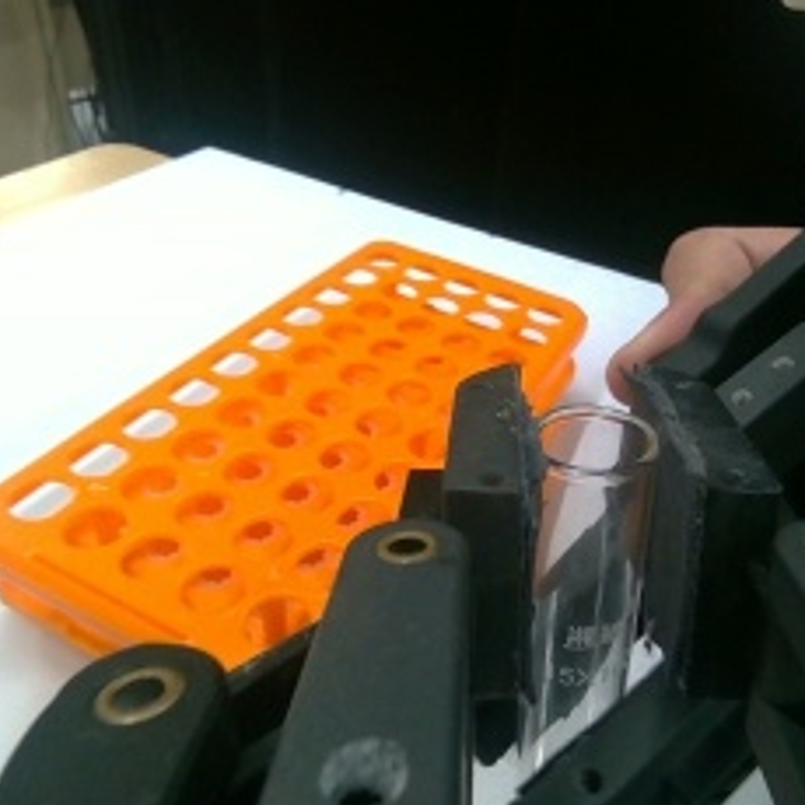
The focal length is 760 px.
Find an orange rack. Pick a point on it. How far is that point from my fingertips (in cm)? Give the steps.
Where the fingertips would meet: pixel (567, 433), depth: about 11.2 cm
Orange rack: pixel (162, 533), depth: about 23.0 cm
Forward = object depth - fingertip depth = 23.0 - 11.2 = 11.8 cm
Right of the fingertips: about -11.2 cm
Down from the fingertips: about 3.2 cm
Total distance = sqrt(forward^2 + right^2 + down^2) = sqrt(11.8^2 + (-11.2)^2 + 3.2^2) = 16.6 cm
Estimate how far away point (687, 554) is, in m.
0.079
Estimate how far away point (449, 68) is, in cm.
111.6
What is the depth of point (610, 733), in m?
0.088
